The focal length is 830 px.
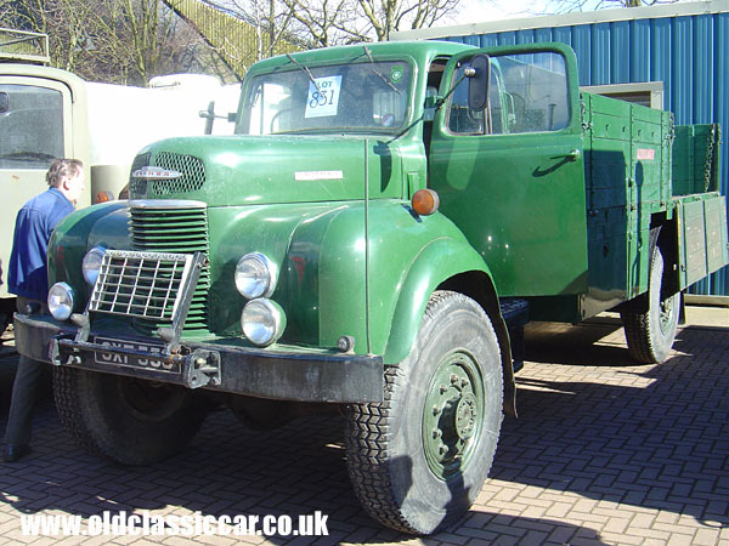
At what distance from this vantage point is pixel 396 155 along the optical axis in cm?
465

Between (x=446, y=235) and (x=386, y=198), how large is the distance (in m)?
0.50

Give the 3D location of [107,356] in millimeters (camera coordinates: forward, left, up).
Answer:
(3828, 1189, -385)

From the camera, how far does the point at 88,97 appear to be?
7453 mm

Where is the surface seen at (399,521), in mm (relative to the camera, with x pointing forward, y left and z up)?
(3742, -157, -1124)

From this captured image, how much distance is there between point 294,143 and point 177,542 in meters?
2.05

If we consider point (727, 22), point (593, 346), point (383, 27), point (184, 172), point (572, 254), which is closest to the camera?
point (184, 172)

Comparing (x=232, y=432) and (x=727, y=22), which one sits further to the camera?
(x=727, y=22)

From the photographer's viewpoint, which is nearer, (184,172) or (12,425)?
(184,172)

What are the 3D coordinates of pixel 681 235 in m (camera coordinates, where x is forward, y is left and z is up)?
(7.00, -2.68, 0.31)

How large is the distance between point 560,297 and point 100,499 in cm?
309

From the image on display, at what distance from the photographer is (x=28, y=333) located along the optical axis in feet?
14.1

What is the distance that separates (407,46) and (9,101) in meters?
3.48

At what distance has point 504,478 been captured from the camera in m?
4.73

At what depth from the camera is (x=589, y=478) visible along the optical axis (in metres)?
4.68

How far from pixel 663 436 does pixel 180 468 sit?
3090mm

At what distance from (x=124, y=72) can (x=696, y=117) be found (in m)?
16.3

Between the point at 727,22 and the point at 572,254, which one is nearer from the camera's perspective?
the point at 572,254

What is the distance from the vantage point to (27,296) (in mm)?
4973

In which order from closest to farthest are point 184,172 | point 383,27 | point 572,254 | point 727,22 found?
point 184,172 < point 572,254 < point 727,22 < point 383,27

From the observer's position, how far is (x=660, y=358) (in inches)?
288

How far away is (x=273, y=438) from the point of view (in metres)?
5.59

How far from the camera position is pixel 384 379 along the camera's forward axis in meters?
3.61
